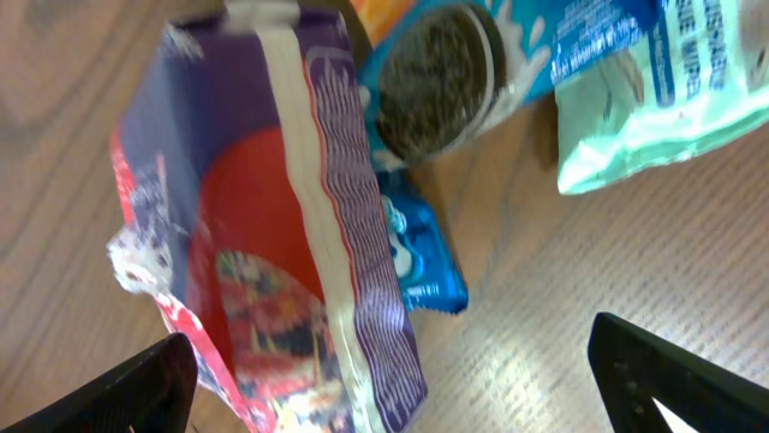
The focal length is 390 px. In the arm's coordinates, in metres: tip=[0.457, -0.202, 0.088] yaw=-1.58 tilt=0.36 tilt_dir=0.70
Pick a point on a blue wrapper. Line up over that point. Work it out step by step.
Blue wrapper: pixel (434, 289)
Going straight down, the gripper lands at: (395, 327)
Error right in the picture ≈ 0.004 m
Error up in the picture ≈ -0.010 m (measured parallel to the ground, though from here the point appears above the landing spot)
Picture right, in the arm's axes = (cos(yaw), sin(yaw)) = (cos(-1.58), sin(-1.58)) = (-0.009, -1.000)
Picture up, in the arm's axes = (-sin(yaw), cos(yaw)) = (1.000, -0.009)
Move = error right × picture right + error up × picture up = 0.004 × (-0.009, -1.000) + (-0.010) × (1.000, -0.009) = (-0.010, -0.004) m
Target = tip + move = (0.457, -0.202) + (-0.010, -0.004) = (0.447, -0.206) m
Length of the move = √((-0.010)² + (-0.004)²) = 0.011 m
Lined up already (within 0.02 m)? 0.011 < 0.02, so yes
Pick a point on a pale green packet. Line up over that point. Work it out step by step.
Pale green packet: pixel (671, 98)
Going straight down, the gripper lands at: (395, 327)
Error right in the picture ≈ 0.077 m
Error up in the picture ≈ 0.066 m
Picture right, in the arm's axes = (cos(yaw), sin(yaw)) = (cos(-1.58), sin(-1.58)) = (-0.009, -1.000)
Picture up, in the arm's axes = (-sin(yaw), cos(yaw)) = (1.000, -0.009)
Move = error right × picture right + error up × picture up = 0.077 × (-0.009, -1.000) + 0.066 × (1.000, -0.009) = (0.065, -0.078) m
Target = tip + move = (0.457, -0.202) + (0.065, -0.078) = (0.522, -0.280) m
Length of the move = √(0.065² + (-0.078)²) = 0.102 m
Lined up already (within 0.02 m)? 0.102 ≥ 0.02, so no
